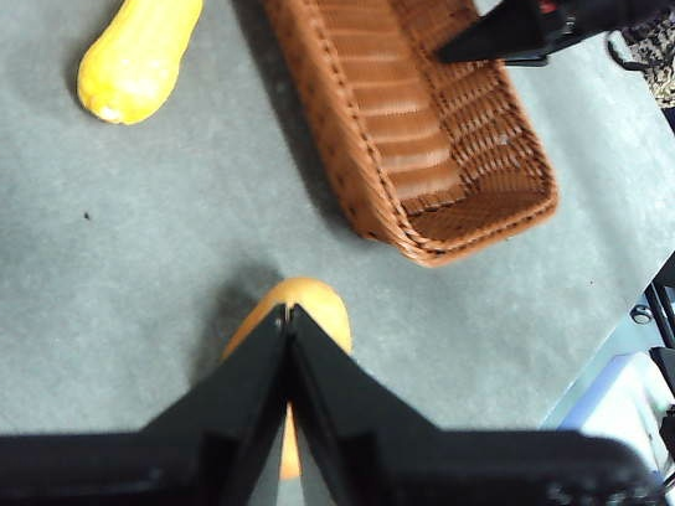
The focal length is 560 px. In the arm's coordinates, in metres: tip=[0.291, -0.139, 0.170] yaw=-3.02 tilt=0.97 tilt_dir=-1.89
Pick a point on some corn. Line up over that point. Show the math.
Corn: pixel (144, 32)
Going straight down, the gripper lands at: (99, 411)
Gap right in the picture ≈ -0.016 m, ignoring height (the point only appears right of the landing spot because of the viewpoint)
Gap up in the picture ≈ 0.178 m
Picture right, in the arm's axes = (cos(yaw), sin(yaw)) = (cos(-3.02), sin(-3.02)) = (-0.993, -0.121)
Picture up, in the arm's axes = (-sin(yaw), cos(yaw)) = (0.121, -0.993)
Move = gap right · picture right + gap up · picture up = -0.016 · (-0.993, -0.121) + 0.178 · (0.121, -0.993) = (0.037, -0.175) m
New position = tip + move = (0.291, -0.139) + (0.037, -0.175) = (0.328, -0.314) m
Length of the move = √(0.037² + (-0.175)²) = 0.179 m
Lined up already (within 0.02 m)? 0.179 ≥ 0.02, so no
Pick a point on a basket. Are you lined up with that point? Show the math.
Basket: pixel (402, 72)
Going straight down, the gripper lands at: (99, 411)
Gap right in the picture ≈ 0.196 m
Gap up in the picture ≈ 0.270 m
Picture right, in the arm's axes = (cos(yaw), sin(yaw)) = (cos(-3.02), sin(-3.02)) = (-0.993, -0.121)
Picture up, in the arm's axes = (-sin(yaw), cos(yaw)) = (0.121, -0.993)
Move = gap right · picture right + gap up · picture up = 0.196 · (-0.993, -0.121) + 0.270 · (0.121, -0.993) = (-0.162, -0.292) m
New position = tip + move = (0.291, -0.139) + (-0.162, -0.292) = (0.129, -0.431) m
Length of the move = √((-0.162)² + (-0.292)²) = 0.334 m
Lined up (within 0.02 m)? 0.334 ≥ 0.02, so no
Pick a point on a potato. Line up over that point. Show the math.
Potato: pixel (313, 298)
Going straight down, the gripper lands at: (99, 411)
Gap right in the picture ≈ 0.082 m
Gap up in the picture ≈ 0.051 m
Picture right, in the arm's axes = (cos(yaw), sin(yaw)) = (cos(-3.02), sin(-3.02)) = (-0.993, -0.121)
Picture up, in the arm's axes = (-sin(yaw), cos(yaw)) = (0.121, -0.993)
Move = gap right · picture right + gap up · picture up = 0.082 · (-0.993, -0.121) + 0.051 · (0.121, -0.993) = (-0.075, -0.061) m
New position = tip + move = (0.291, -0.139) + (-0.075, -0.061) = (0.216, -0.200) m
Length of the move = √((-0.075)² + (-0.061)²) = 0.097 m
Lined up already (within 0.02 m)? 0.097 ≥ 0.02, so no
